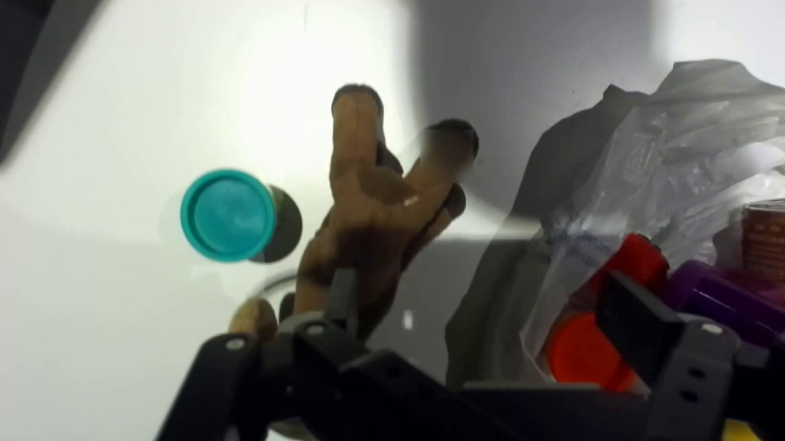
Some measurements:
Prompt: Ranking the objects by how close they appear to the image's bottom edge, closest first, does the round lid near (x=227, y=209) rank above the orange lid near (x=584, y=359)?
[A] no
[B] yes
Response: [A]

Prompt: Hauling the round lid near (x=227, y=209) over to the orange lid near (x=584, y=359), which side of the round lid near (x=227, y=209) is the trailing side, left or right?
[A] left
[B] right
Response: [A]

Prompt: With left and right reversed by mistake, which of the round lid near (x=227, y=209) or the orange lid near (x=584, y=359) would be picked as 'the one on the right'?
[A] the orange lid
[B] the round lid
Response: [B]

